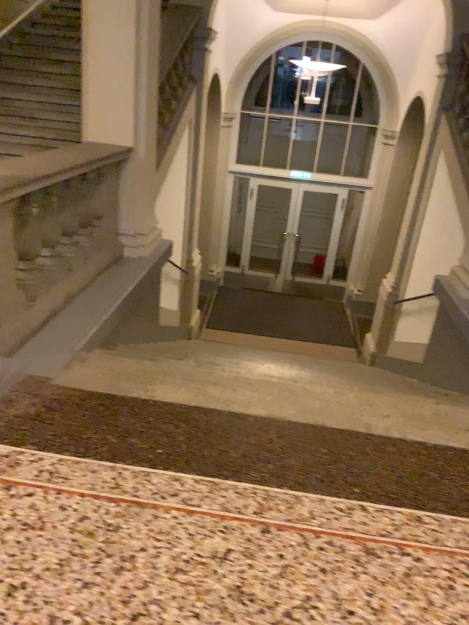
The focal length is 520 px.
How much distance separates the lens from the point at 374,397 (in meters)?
2.68

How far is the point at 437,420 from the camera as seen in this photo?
8.25ft

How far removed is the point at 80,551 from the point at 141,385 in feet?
3.18

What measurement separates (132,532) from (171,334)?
2960 millimetres

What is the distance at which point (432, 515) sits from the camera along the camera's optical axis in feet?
6.33

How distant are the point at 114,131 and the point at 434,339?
3194mm

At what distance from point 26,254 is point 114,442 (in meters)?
1.27

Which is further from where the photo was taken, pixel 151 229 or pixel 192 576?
pixel 151 229

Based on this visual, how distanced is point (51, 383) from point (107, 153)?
1883mm

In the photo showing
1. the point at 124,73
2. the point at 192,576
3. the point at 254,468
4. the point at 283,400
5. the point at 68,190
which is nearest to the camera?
the point at 192,576

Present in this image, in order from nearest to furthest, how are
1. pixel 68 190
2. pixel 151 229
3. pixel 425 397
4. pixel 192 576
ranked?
pixel 192 576 → pixel 425 397 → pixel 68 190 → pixel 151 229

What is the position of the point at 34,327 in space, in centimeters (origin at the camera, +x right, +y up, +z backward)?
(-110, -12, -288)

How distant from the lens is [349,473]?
210 centimetres

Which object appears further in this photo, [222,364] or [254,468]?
[222,364]

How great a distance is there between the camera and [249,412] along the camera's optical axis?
2.42 meters

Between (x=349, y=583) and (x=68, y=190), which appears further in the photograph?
(x=68, y=190)

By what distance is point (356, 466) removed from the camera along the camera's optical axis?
2.15 meters

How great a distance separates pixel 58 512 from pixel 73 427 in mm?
469

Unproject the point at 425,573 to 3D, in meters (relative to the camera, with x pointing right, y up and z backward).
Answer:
(0.62, -0.87, -1.70)

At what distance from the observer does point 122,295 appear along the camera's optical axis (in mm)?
3576

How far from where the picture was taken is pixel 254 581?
1607 mm

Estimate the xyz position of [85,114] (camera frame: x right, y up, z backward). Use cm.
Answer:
(-116, 150, -410)

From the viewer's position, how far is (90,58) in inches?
154
